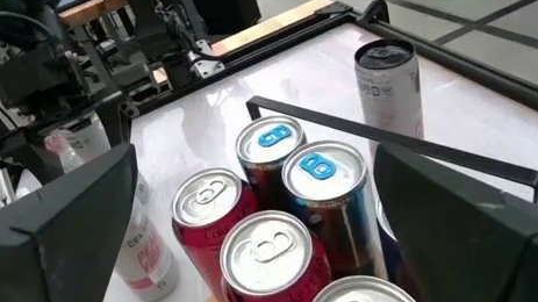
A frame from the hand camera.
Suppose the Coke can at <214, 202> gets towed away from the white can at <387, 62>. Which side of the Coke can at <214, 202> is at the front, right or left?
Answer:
Left.
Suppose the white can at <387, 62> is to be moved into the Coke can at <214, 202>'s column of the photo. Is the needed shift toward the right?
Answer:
No.
